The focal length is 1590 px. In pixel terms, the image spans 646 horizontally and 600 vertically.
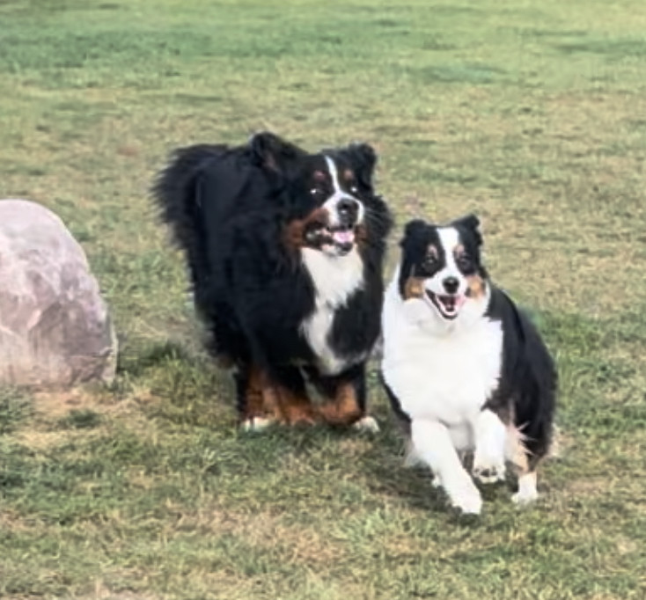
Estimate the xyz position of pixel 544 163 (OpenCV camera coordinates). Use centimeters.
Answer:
(140, -87, 1005)

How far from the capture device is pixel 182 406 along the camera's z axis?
5.47 meters

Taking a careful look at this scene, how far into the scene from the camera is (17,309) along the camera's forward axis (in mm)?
5414

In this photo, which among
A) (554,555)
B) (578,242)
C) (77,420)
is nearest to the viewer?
(554,555)

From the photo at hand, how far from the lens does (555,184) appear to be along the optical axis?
9.35 m

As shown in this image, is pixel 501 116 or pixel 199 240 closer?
pixel 199 240

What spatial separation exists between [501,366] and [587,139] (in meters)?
6.68

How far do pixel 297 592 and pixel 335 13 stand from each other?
1457cm

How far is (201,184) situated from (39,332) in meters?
0.77

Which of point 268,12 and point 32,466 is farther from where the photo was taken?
point 268,12

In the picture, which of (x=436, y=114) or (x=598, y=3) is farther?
(x=598, y=3)

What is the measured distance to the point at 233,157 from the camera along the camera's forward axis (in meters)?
5.51

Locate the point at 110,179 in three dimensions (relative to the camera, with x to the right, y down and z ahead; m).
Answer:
(-1.28, -0.73, 9.55)

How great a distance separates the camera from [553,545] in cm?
423

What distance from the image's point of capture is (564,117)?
11828 millimetres

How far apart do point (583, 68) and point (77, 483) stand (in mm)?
10380

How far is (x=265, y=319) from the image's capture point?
514cm

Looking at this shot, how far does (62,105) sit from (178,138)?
5.29 ft

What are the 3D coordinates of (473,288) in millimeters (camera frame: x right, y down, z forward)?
(421, -33, 4453)

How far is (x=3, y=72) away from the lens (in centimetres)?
1388

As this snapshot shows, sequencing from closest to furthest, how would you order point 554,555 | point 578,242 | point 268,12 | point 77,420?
point 554,555, point 77,420, point 578,242, point 268,12

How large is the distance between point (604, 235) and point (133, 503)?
13.4 feet

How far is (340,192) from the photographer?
4.90 metres
